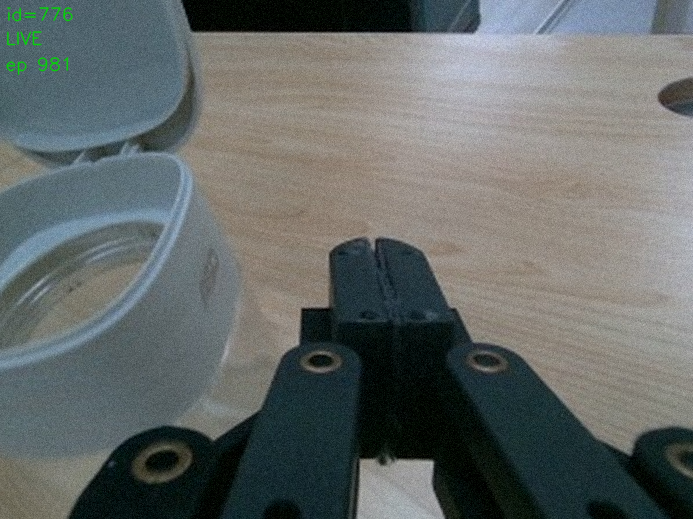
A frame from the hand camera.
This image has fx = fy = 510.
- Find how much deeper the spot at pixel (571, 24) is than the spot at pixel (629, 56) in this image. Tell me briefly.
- The spot at pixel (571, 24) sits 57.6 in further back.
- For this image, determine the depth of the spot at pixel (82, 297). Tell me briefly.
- Maybe 10.6 in.
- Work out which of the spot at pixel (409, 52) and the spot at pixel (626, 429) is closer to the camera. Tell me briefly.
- Closer: the spot at pixel (626, 429)
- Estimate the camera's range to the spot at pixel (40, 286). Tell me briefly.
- Around 6.2 in.
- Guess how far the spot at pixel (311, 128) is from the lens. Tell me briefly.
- The spot at pixel (311, 128) sits about 14.0 in away.
